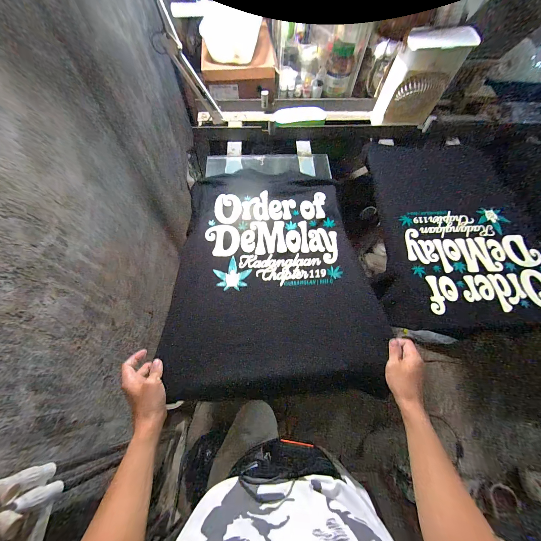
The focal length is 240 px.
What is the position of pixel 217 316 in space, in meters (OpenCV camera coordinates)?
(-0.141, 0.122, 0.636)

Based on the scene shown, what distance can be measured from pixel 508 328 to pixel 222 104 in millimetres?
1099

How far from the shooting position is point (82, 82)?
749 mm

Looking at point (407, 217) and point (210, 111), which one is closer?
point (407, 217)

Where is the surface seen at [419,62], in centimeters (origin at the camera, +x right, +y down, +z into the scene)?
(43.6, -61.2, 70.7)

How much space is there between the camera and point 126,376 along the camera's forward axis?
436mm

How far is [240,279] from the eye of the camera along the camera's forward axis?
2.012 feet

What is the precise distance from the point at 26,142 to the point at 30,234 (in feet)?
0.678

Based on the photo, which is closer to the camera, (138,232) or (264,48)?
(264,48)

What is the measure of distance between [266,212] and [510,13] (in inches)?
38.31

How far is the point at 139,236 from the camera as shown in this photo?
1.050 metres

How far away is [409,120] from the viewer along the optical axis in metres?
0.843

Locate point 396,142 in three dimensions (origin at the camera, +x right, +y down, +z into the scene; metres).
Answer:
(0.467, -0.474, 0.889)

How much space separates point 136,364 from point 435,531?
547mm

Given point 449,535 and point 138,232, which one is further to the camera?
point 138,232

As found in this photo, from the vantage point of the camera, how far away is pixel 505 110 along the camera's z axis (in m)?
0.899

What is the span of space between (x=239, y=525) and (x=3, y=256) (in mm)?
651

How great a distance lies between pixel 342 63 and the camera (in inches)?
32.54

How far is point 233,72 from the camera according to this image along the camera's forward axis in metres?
0.820

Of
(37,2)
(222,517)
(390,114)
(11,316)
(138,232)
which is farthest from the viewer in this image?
(138,232)

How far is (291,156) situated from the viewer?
83.3 cm

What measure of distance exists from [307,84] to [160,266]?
104.1cm

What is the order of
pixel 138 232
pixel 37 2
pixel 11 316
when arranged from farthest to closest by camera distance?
pixel 138 232 → pixel 37 2 → pixel 11 316
